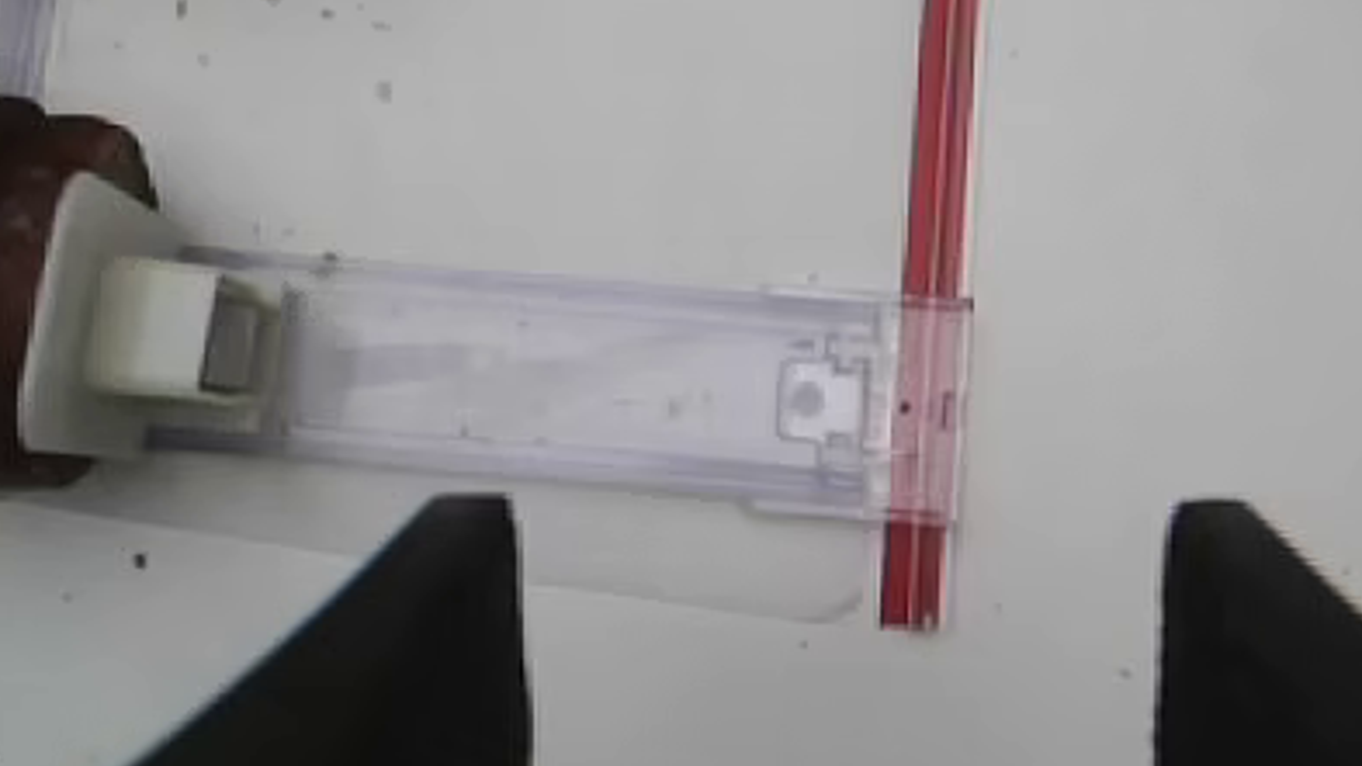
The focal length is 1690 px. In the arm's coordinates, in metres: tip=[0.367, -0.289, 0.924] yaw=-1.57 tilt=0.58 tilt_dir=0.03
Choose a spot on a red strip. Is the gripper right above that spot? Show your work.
Red strip: pixel (916, 545)
Where the gripper would land: (848, 558)
Offset right in the image ≈ 0.012 m
Offset up in the image ≈ 0.002 m
Image right, in the arm's axes = (cos(yaw), sin(yaw)) = (cos(-1.57), sin(-1.57)) = (0.001, -1.000)
Image up, in the arm's axes = (-sin(yaw), cos(yaw)) = (1.000, 0.001)
Move = offset right · image right + offset up · image up = 0.012 · (0.001, -1.000) + 0.002 · (1.000, 0.001) = (0.002, -0.012) m
Target = tip + move = (0.367, -0.289) + (0.002, -0.012) = (0.369, -0.301) m
Length of the move = √(0.002² + (-0.012)²) = 0.012 m
Lined up (within 0.02 m)? 0.012 < 0.02, so yes
